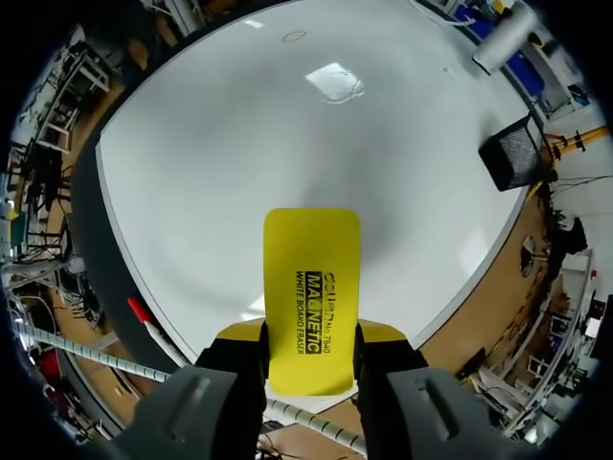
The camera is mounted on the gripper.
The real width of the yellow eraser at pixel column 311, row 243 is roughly 4.3 centimeters.
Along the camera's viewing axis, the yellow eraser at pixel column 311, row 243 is 9.3 centimeters out.
